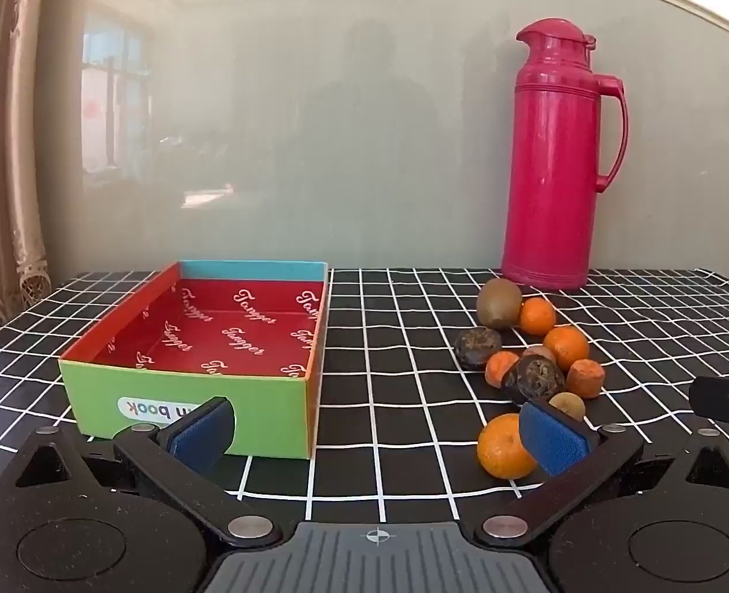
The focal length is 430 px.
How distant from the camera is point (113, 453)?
8.2cm

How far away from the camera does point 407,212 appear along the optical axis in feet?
2.111

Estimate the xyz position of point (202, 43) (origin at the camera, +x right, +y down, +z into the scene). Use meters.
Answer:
(-0.250, -0.383, 0.548)

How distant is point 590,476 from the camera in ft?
0.229

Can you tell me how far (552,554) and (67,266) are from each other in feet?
2.681

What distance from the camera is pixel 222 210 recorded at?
0.631m

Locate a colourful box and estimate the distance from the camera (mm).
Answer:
(204, 354), 362 mm

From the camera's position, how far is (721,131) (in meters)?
0.602

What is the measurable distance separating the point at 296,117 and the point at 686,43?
0.744 meters

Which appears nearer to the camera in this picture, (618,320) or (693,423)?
(693,423)

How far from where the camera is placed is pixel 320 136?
60.4 cm

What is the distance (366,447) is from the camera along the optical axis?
0.858 ft

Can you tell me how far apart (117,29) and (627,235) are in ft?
3.086

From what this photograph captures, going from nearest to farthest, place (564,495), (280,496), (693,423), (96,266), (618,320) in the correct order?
(564,495), (280,496), (693,423), (618,320), (96,266)

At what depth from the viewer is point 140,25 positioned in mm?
527

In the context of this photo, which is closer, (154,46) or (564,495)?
(564,495)

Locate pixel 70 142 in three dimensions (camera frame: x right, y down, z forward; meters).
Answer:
(-0.499, -0.258, 0.578)

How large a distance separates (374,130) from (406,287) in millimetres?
240
